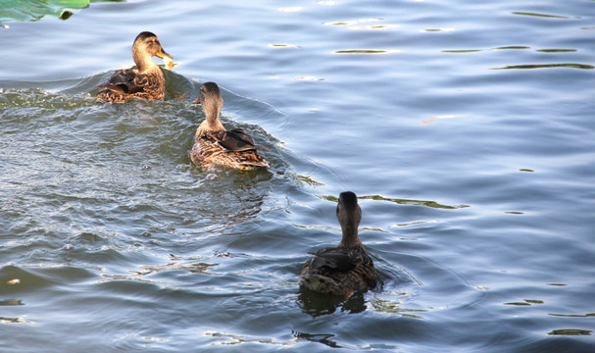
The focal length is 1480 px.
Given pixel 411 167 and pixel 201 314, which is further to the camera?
pixel 411 167

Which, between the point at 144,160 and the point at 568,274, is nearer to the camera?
the point at 568,274

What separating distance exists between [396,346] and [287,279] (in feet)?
7.17

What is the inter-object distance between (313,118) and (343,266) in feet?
28.9

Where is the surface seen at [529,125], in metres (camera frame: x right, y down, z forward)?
(3.31, -0.73, 21.14)

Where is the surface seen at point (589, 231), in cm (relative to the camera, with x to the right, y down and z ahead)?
(307, 58, 1559)

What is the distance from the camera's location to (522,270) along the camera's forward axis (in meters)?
14.3

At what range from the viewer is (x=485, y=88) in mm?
23828

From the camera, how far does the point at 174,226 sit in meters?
15.3

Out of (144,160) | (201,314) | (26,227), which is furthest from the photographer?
(144,160)

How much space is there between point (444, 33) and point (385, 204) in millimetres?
12316

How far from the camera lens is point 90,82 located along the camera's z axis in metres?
23.4

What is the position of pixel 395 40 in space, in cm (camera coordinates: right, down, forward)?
(186, -257, 2811)

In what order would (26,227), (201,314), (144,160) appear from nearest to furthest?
(201,314)
(26,227)
(144,160)

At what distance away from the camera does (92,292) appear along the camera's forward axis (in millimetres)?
12719

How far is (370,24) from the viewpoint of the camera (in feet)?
97.7

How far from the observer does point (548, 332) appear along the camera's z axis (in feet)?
39.8

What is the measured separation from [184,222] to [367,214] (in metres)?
2.20

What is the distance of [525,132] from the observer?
67.8ft

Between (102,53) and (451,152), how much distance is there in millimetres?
8815

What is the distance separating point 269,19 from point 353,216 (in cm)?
1705

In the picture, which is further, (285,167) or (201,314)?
(285,167)

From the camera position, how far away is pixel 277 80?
2456cm
